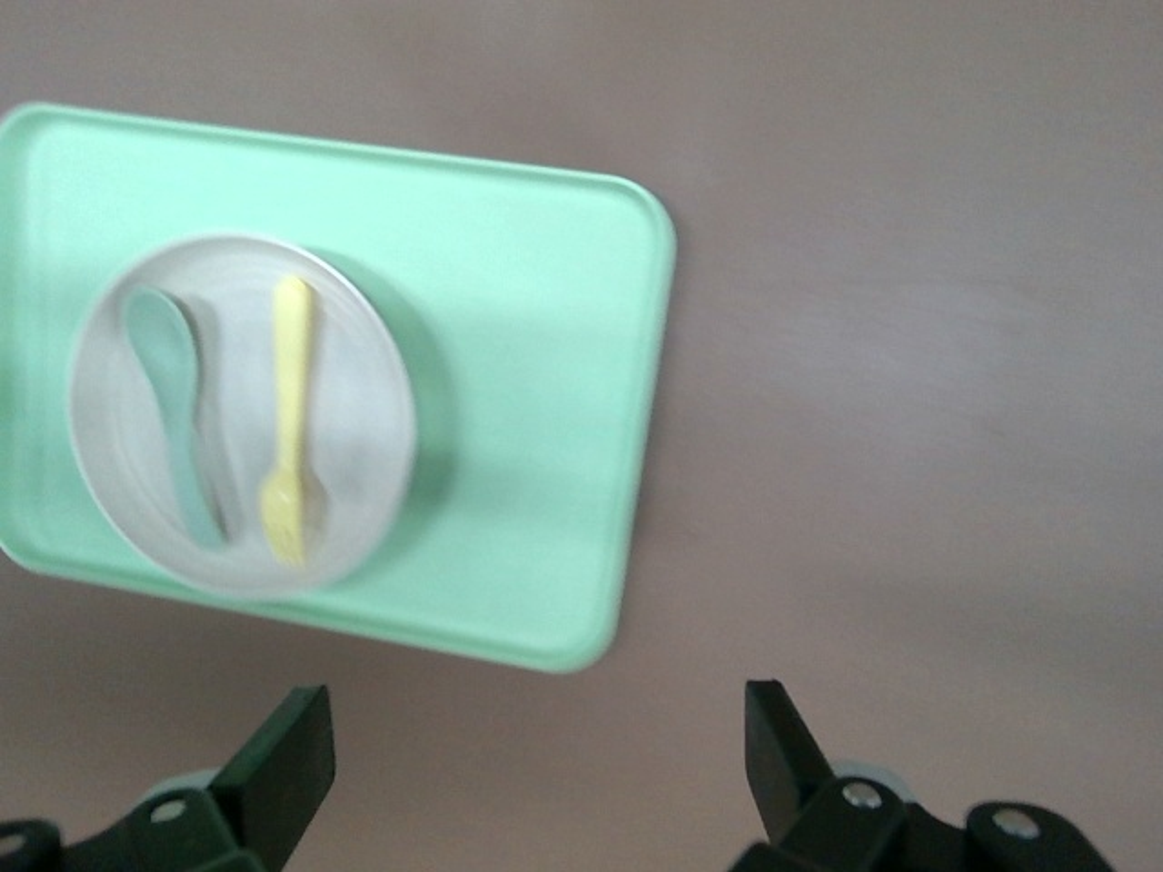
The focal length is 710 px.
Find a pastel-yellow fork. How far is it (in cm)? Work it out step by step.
Location: (293, 313)
Endpoints: (282, 561), (290, 276)
Span in pixels = sqrt((290 - 282)^2 + (561 - 276)^2) = 285 px
Physical span ≈ 15.9 cm
Depth = focal length * physical span / span in pixels = 710 * 15.9 / 285 = 39.6 cm
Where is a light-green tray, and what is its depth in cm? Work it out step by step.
Location: (518, 280)
Endpoints: (283, 618), (343, 144)
Span in pixels = sqrt((343 - 283)^2 + (618 - 144)^2) = 478 px
Physical span ≈ 27.1 cm
Depth = focal length * physical span / span in pixels = 710 * 27.1 / 478 = 40.3 cm
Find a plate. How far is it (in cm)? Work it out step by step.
Location: (224, 277)
Endpoints: (242, 235), (242, 596)
Span in pixels = 596 - 235 = 361 px
Physical span ≈ 20.2 cm
Depth = focal length * physical span / span in pixels = 710 * 20.2 / 361 = 39.7 cm
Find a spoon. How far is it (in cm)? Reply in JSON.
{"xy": [155, 322], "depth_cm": 38.2}
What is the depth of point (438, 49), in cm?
35.9
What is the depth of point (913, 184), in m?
0.34
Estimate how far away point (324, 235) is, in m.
0.38
